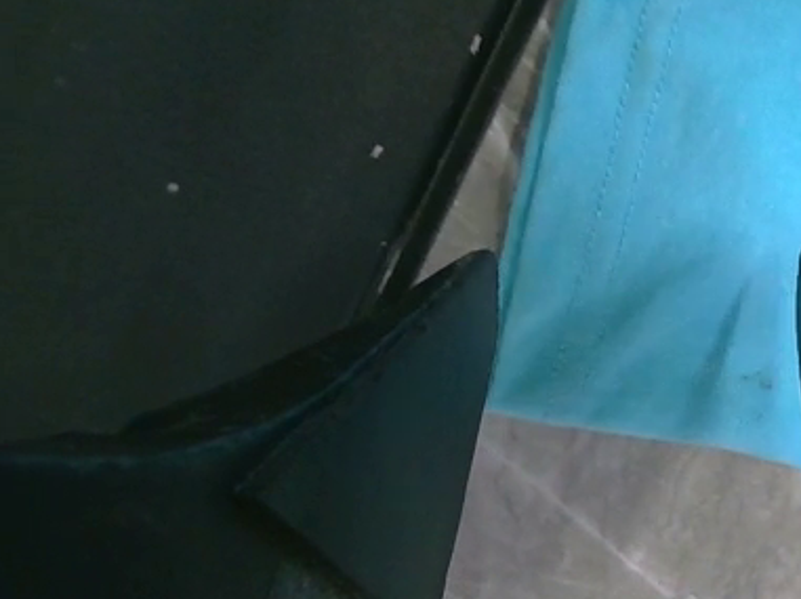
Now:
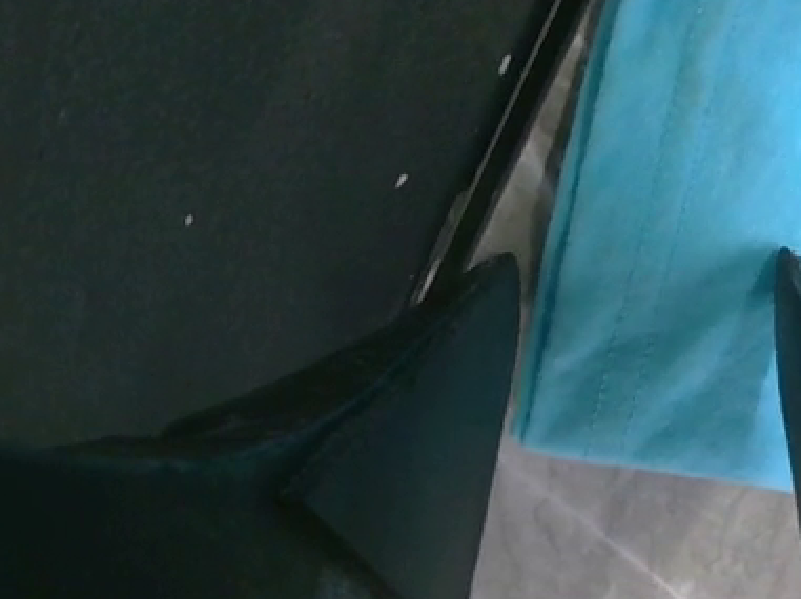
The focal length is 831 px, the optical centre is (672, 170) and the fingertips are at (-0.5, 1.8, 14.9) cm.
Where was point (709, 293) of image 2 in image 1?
[660, 256]
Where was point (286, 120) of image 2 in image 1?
[272, 92]
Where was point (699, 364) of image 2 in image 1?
[652, 326]
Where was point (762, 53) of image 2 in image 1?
[705, 35]
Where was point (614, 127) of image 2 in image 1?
[575, 101]
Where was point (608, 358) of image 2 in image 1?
[568, 319]
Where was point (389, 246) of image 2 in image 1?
[363, 214]
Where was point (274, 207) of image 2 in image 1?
[256, 175]
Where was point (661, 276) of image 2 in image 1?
[616, 240]
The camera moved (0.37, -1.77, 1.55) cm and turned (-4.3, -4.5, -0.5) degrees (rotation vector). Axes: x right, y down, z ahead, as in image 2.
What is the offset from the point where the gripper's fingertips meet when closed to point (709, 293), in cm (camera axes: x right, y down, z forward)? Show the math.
In image 1: (660, 256)
Lens distortion: small
With the camera's turn undone = (660, 256) rotated by (4.3, 4.5, 0.5) degrees = (725, 194)
Parallax in y = 194 − 293 = -99 px
Pixels from centre = 194 − 170 = 24 px
Depth = (focal length × move down − pixels from centre × move ahead) ÷ parallax = (831 × (-1.77) − 24 × 1.55) ÷ (-99) = (-1470.87 − 37.2) ÷ (-99) = -1508.07 ÷ (-99) = 15.2 cm
Right of the camera = (x − centre x) × depth ÷ focal length = (709 − 672) × 15.2 ÷ 831 = 0.7 cm
Down from the camera = (y − centre y) × depth ÷ focal length = (293 − 170) × 15.2 ÷ 831 = 2.2 cm
From the fingertips = (right, down, depth) − fingertips = (0.7, 2.2, 15.2) − (-0.5, 1.8, 14.9) = (1.2, 0.4, 0.3) cm
If I closed now, would that point be between the fingertips? yes
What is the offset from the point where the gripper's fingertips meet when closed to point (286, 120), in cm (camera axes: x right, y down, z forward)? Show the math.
In image 1: (272, 92)
Lens distortion: small
With the camera's turn undone = (272, 92) rotated by (4.3, 4.5, 0.5) degrees = (347, 29)
Parallax in y = 29 − 120 = -91 px
Pixels from centre = 29 − 170 = -141 px
Depth = (focal length × move down − pixels from centre × move ahead) ÷ parallax = (831 × (-1.77) − (-141) × 1.55) ÷ (-91) = (-1470.87 − (-218.55)) ÷ (-91) = -1252.32 ÷ (-91) = 13.8 cm
Right of the camera = (x − centre x) × depth ÷ focal length = (286 − 672) × 13.8 ÷ 831 = -6.4 cm
Down from the camera = (y − centre y) × depth ÷ focal length = (120 − 170) × 13.8 ÷ 831 = -0.8 cm
From the fingertips = (right, down, depth) − fingertips = (-6.4, -0.8, 13.8) − (-0.5, 1.8, 14.9) = (-5.9, -2.6, -1.1) cm
If I closed now, would that point be between the fingertips? no
